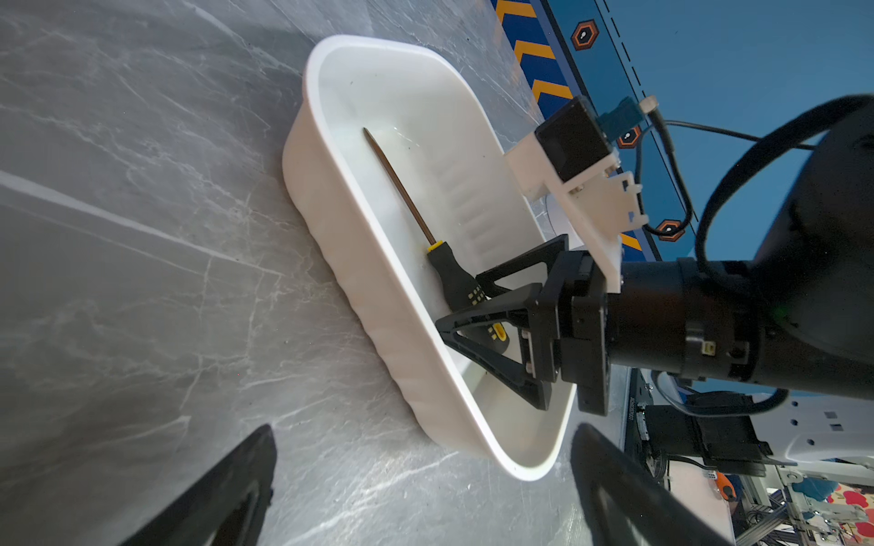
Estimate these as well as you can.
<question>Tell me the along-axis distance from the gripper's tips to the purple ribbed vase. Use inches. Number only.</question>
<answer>not in this picture</answer>
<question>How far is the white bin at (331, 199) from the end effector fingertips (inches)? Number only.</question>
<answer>4.3</answer>
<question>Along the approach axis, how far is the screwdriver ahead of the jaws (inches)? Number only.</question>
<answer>7.2</answer>
